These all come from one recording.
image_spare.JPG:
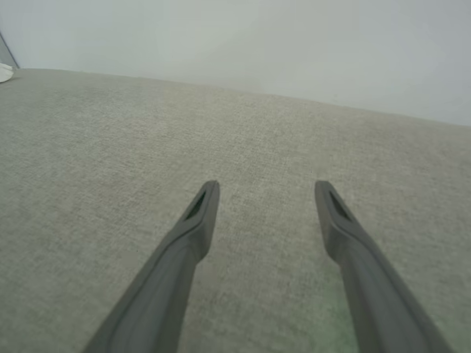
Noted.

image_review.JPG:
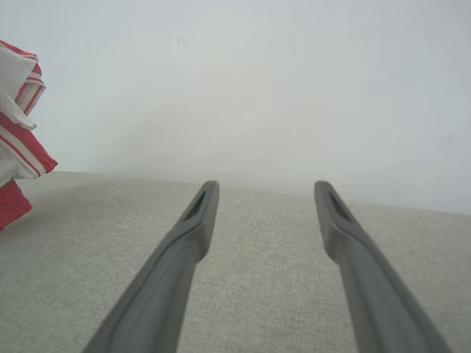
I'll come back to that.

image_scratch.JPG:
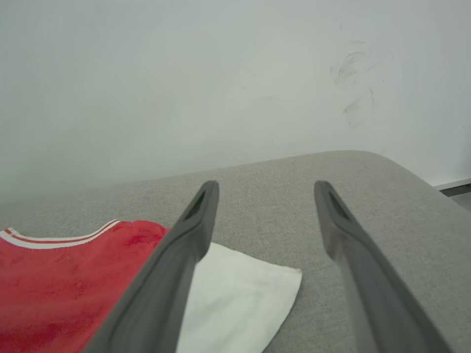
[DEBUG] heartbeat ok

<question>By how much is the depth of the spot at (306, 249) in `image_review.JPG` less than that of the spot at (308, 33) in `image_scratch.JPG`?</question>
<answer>211 millimeters.</answer>
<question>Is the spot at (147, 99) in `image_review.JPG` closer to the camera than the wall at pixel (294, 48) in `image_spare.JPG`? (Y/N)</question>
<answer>N.</answer>
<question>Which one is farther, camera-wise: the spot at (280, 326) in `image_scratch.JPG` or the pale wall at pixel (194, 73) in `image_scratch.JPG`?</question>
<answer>The pale wall at pixel (194, 73) in `image_scratch.JPG`.</answer>
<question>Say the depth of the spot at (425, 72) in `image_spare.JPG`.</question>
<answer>335 millimeters.</answer>
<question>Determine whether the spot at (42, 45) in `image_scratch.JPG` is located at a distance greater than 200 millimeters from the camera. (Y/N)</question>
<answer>Y.</answer>
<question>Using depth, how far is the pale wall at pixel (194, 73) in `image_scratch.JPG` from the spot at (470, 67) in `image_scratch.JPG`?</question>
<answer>696 millimeters.</answer>
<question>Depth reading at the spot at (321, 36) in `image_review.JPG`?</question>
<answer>418 millimeters.</answer>
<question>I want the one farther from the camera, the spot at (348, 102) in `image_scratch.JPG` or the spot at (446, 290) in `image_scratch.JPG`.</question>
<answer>The spot at (348, 102) in `image_scratch.JPG`.</answer>
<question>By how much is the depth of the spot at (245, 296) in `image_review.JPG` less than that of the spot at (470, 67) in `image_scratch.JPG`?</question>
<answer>320 millimeters.</answer>
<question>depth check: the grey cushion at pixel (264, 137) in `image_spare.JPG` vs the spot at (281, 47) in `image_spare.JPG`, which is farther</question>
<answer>The spot at (281, 47) in `image_spare.JPG`.</answer>
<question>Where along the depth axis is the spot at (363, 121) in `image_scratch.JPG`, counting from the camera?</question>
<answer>584 millimeters.</answer>
